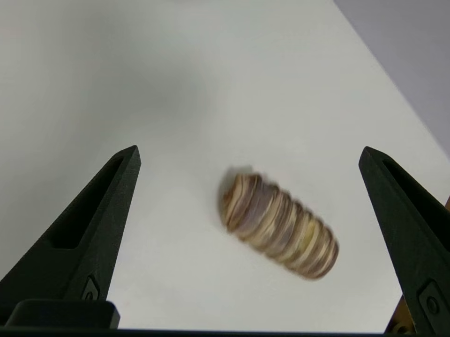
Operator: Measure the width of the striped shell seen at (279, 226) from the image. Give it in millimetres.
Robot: Somewhere near 69 mm.
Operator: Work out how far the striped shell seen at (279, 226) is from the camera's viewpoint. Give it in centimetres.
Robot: Roughly 31.2 cm.
